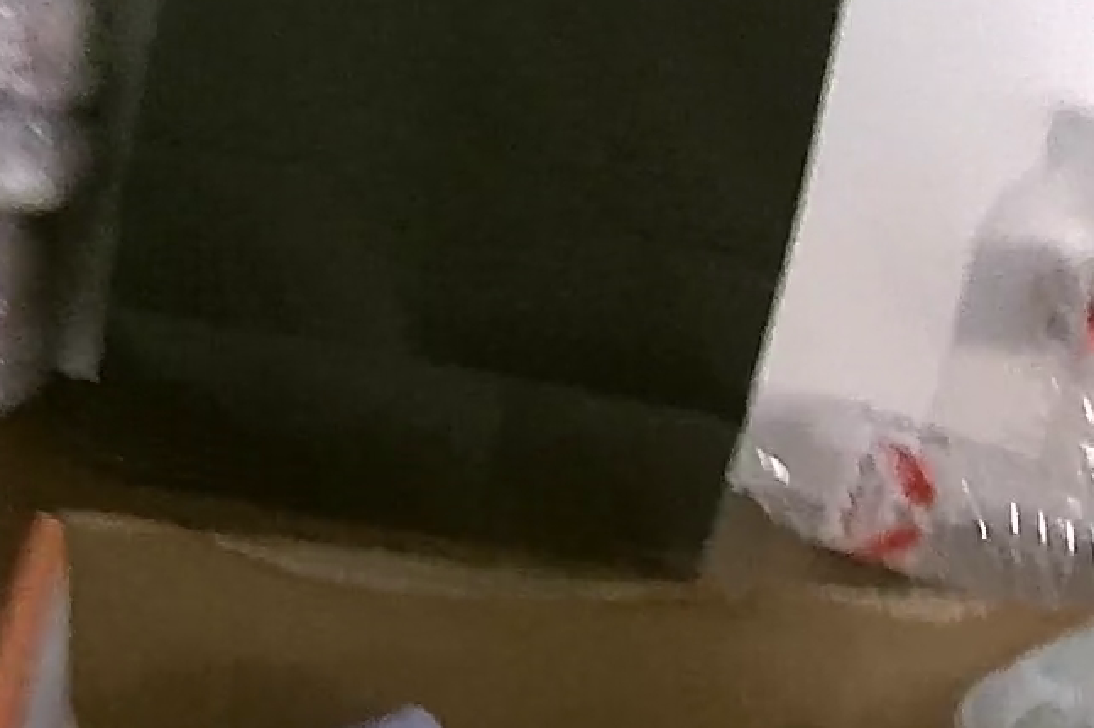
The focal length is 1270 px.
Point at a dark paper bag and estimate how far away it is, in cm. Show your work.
Pixel: (474, 134)
Edge pixels: (153, 50), (800, 184)
Span in the image = √((800 − 153)² + (184 − 50)²) = 661 px
Physical span ≈ 24.8 cm
Depth = focal length × physical span ÷ span in the image = 1270 × 24.8 ÷ 661 = 47.6 cm
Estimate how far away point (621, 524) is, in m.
0.503
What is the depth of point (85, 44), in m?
0.480
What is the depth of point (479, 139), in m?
0.461
